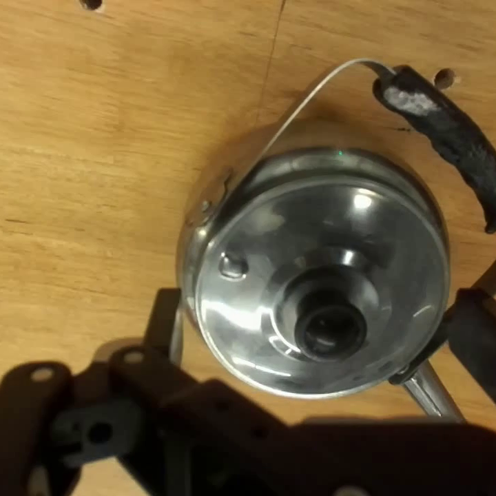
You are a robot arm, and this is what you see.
With x increasing toward the image's left edge, which of the round metal lid or the handle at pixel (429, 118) has the smaller x?
A: the handle B: the round metal lid
A: the handle
Is it untrue that the handle is not left of the round metal lid?
A: no B: yes
A: no
